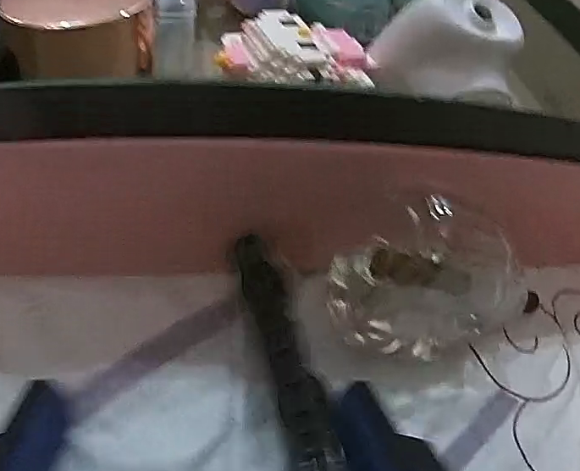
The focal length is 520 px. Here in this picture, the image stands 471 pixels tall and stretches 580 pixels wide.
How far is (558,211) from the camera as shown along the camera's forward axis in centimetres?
14.6

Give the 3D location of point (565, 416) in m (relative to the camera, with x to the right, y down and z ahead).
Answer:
(0.084, 0.051, 0.132)

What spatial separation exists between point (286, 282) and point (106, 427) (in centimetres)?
6.2

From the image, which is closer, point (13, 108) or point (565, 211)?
point (13, 108)

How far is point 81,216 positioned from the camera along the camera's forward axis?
113 millimetres

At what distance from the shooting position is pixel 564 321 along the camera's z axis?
156 mm

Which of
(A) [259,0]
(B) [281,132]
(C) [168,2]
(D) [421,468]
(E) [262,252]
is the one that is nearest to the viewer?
(D) [421,468]

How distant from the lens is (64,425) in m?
0.100

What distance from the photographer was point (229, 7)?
21.8cm

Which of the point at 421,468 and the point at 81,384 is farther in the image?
the point at 81,384

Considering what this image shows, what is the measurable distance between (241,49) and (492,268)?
109mm

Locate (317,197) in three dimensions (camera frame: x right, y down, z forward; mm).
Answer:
(6, -9, 122)

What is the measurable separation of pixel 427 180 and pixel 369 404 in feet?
0.179

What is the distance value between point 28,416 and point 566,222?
159 millimetres

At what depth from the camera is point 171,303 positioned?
13.0 centimetres

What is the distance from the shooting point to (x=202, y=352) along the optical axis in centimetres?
12.3

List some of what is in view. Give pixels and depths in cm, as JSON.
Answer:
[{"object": "black hair clip", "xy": [296, 418], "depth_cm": 11.0}, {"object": "pink box", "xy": [250, 207], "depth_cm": 12.1}]

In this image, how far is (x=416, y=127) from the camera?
11.4 centimetres
